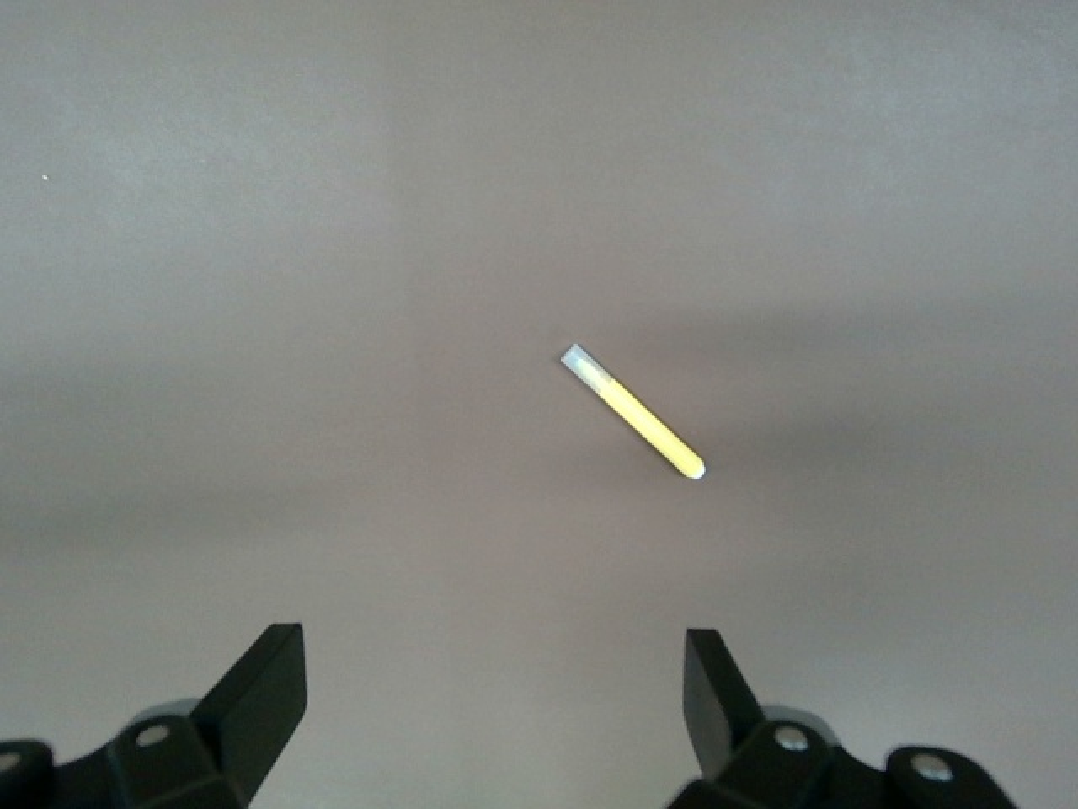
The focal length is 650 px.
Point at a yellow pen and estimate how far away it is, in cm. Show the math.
Pixel: (578, 361)
Opposite edges: (567, 350), (702, 475)
Apparent size = √((702 − 567)² + (475 − 350)²) = 184 px
True size ≈ 13.4 cm
Depth = focal length × true size ÷ apparent size = 650 × 13.4 ÷ 184 = 47.3 cm
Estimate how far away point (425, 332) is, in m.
0.44
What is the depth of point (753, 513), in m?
0.49
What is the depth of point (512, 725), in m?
0.54
